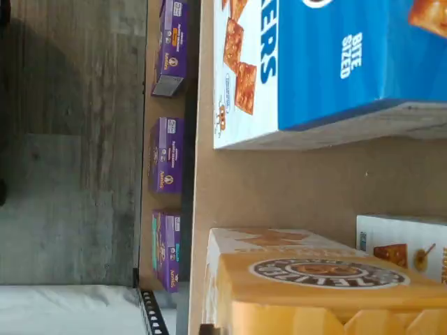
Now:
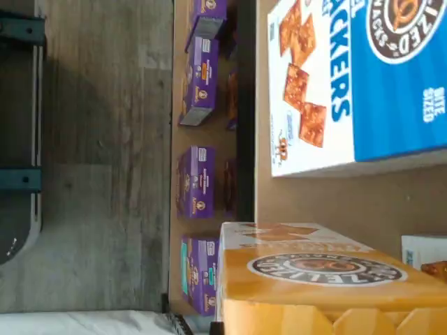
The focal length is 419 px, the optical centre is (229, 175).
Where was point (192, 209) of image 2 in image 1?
[159, 183]
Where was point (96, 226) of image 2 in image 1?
[65, 199]
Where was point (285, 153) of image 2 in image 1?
[223, 122]
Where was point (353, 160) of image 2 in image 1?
[277, 129]
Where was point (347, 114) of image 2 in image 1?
[273, 74]
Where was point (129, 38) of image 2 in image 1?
[101, 0]
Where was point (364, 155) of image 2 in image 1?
[286, 123]
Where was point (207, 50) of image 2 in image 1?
[179, 14]
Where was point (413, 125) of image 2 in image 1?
[331, 84]
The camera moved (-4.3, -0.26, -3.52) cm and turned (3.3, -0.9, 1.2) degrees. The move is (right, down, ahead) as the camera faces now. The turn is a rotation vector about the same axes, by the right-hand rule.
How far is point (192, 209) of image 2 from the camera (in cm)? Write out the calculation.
Match in image 1: (159, 183)
Lens distortion: small
Corrected for the turn = (159, 183) rotated by (-3.3, 0.9, -1.2) degrees = (166, 209)
Shift in x = 166 - 192 = -26 px
Pixels from centre = 166 - 229 = -63 px
Depth = (focal length * move right - pixels from centre * move ahead) / shift = (419 * (-4.3) - (-63) * (-3.52)) / (-26) = (-1801.7 - 221.76) / (-26) = -2023.46 / (-26) = 77.8 cm
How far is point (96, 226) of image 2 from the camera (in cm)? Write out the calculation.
Match in image 1: (65, 199)
Lens distortion: small
Corrected for the turn = (65, 199) rotated by (-3.3, 0.9, -1.2) degrees = (73, 226)
Shift in x = 73 - 96 = -23 px
Pixels from centre = 73 - 229 = -156 px
Depth = (focal length * move right - pixels from centre * move ahead) / shift = (419 * (-4.3) - (-156) * (-3.52)) / (-23) = (-1801.7 - 549.12) / (-23) = -2350.82 / (-23) = 102.2 cm
